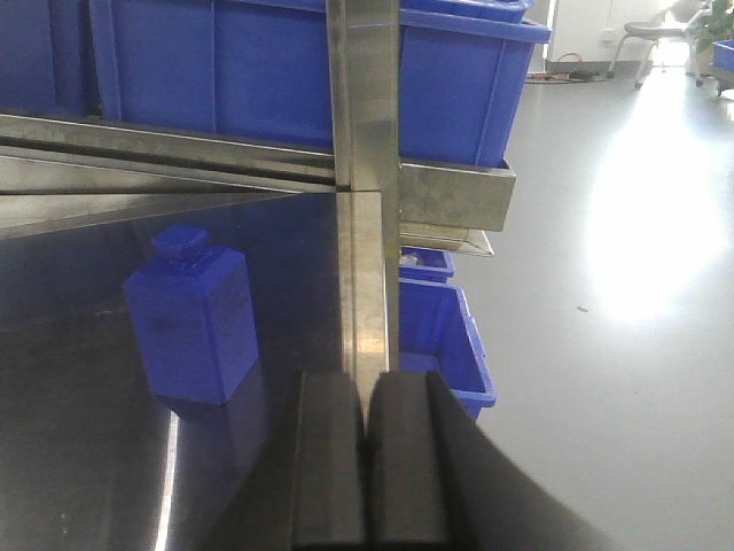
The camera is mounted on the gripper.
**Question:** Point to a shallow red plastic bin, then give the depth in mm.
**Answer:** I'd need a view that shows the shallow red plastic bin, and this one doesn't.

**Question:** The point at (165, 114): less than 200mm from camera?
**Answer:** No.

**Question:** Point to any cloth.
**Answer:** I don't see the cloth anywhere in the frame.

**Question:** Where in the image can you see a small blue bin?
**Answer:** (442, 340)

